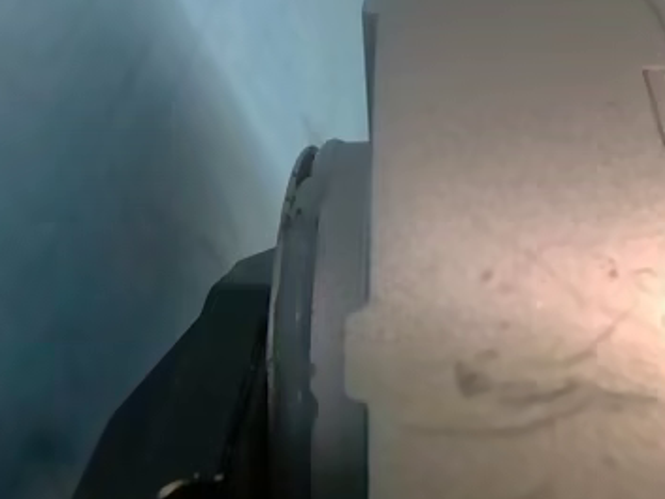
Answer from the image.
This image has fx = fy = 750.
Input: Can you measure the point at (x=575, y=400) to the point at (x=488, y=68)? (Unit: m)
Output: 0.031 metres
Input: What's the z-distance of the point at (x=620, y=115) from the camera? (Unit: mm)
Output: 64 millimetres
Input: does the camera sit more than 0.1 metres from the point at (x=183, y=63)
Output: yes
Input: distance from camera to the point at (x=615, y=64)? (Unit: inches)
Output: 2.6 inches
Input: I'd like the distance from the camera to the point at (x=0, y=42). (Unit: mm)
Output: 96 millimetres
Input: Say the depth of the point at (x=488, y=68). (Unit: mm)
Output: 68 millimetres
